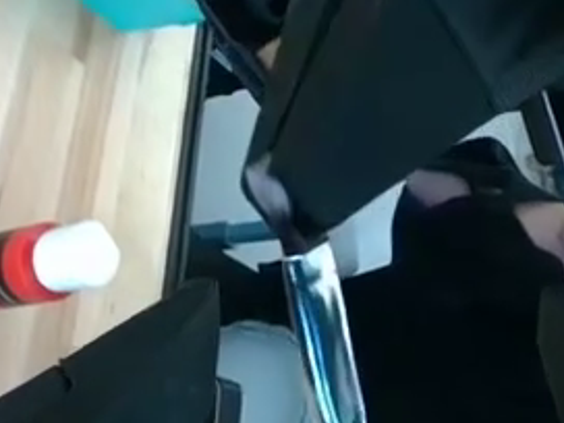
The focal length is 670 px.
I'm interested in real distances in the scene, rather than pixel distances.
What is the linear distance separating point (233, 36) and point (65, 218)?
0.782ft

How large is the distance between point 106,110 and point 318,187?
0.37 metres

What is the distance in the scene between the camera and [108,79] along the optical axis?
0.44m

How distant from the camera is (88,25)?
435mm

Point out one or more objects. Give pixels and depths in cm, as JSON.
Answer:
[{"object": "white cap", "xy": [79, 258], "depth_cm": 27.2}, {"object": "bright metal ferrule", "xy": [326, 374], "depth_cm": 10.1}]

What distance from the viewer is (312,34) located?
0.10 m

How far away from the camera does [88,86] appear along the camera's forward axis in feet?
1.40

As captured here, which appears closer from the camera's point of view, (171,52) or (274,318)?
(171,52)

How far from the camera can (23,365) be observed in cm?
35.7

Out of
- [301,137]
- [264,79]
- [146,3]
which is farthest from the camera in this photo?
[146,3]

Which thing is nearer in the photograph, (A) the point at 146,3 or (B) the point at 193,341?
(B) the point at 193,341

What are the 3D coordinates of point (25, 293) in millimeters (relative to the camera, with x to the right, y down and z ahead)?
(-104, 33, 282)

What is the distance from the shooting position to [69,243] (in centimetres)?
27.3

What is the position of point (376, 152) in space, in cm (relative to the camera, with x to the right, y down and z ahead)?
(1.3, -0.8, 9.4)

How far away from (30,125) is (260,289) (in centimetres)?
66.1

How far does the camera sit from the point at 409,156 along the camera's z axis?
0.315ft

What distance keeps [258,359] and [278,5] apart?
64.4 centimetres

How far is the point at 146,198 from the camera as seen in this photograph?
458 mm
